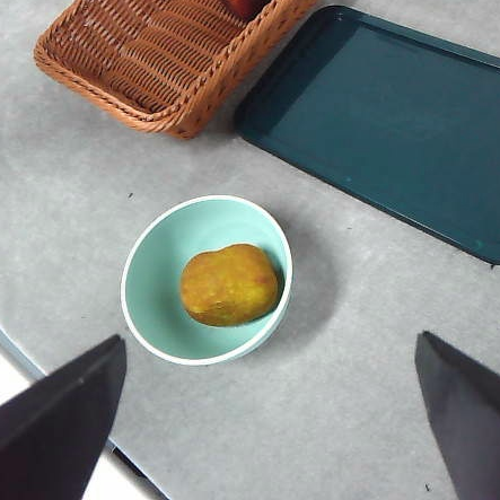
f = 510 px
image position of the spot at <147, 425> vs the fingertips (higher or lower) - lower
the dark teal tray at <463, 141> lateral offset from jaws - right: 15.0cm
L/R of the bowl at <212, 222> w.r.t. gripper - left
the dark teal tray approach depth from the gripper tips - 29.1cm
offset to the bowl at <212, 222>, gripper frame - left: 4.5cm; down: 6.5cm; forward: 25.9cm
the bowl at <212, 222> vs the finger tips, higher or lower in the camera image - higher
